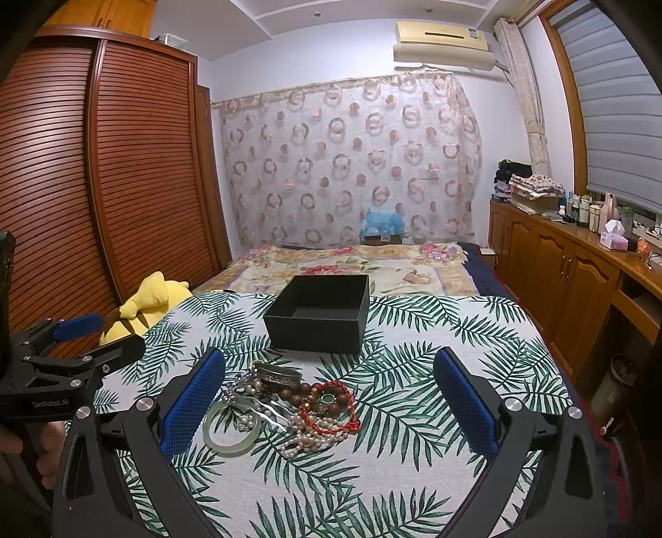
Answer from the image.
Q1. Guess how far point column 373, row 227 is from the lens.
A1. 6.9 ft

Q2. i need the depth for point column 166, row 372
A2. 1.0 ft

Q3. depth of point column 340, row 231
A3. 7.4 ft

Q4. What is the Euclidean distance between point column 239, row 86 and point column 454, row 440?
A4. 9.1 ft

